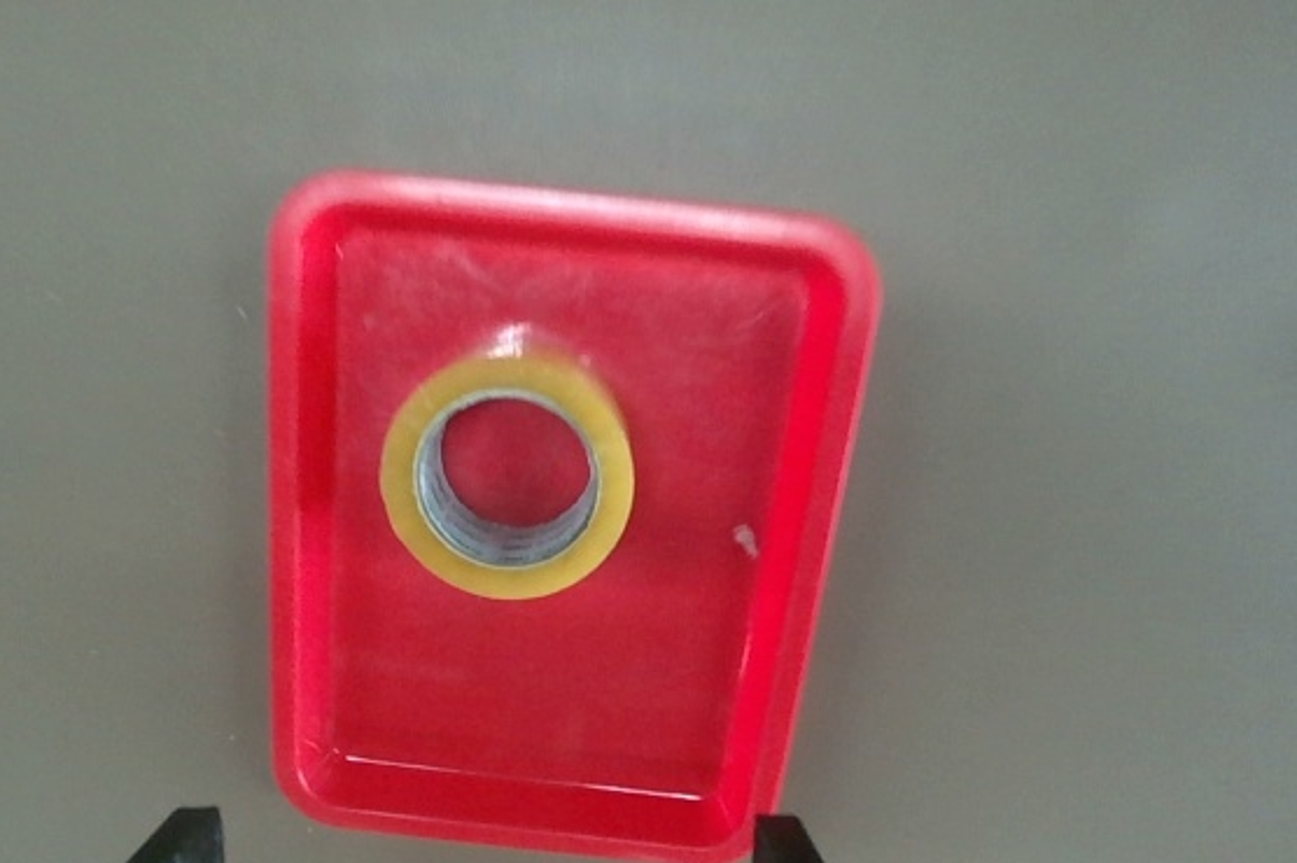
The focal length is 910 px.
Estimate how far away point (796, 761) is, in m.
0.492
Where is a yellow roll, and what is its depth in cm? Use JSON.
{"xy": [491, 560], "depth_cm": 41.4}
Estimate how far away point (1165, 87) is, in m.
0.379
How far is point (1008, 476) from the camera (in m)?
0.435
